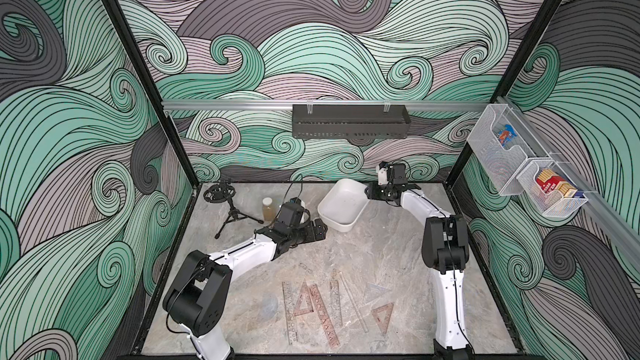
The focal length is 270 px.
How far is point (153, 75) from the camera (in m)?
0.903
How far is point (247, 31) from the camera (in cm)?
81.2
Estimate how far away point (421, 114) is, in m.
1.021
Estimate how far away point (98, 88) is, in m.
0.713
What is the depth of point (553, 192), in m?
0.659
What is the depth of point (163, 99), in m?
0.962
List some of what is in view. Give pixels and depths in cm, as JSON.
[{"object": "blue clear protractor", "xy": [269, 304], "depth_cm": 88.3}, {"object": "red card boxes", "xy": [548, 180], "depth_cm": 67.8}, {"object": "blue packet in bin", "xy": [508, 132], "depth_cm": 85.1}]
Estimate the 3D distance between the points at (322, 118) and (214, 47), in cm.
41.2
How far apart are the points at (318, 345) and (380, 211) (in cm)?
58.6
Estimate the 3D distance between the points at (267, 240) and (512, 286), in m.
0.843
